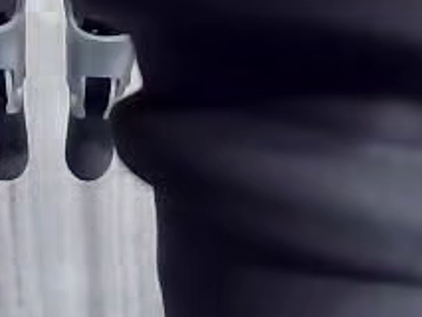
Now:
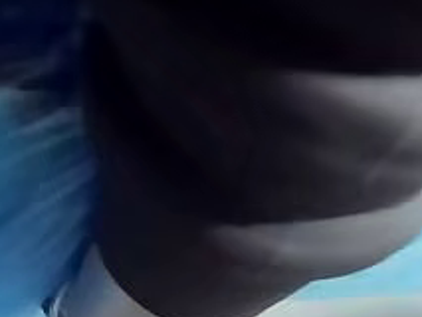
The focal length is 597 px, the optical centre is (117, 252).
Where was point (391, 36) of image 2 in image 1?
on the gripper
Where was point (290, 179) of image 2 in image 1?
on the gripper
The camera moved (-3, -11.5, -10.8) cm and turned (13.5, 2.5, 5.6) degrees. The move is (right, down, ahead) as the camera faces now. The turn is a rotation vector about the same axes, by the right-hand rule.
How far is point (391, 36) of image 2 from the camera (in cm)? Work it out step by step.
In image 1: it moves with the camera, so can't triangulate
Estimated depth ≈ 5.2 cm
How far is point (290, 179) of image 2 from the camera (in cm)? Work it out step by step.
In image 1: it moves with the camera, so can't triangulate
Estimated depth ≈ 6.3 cm
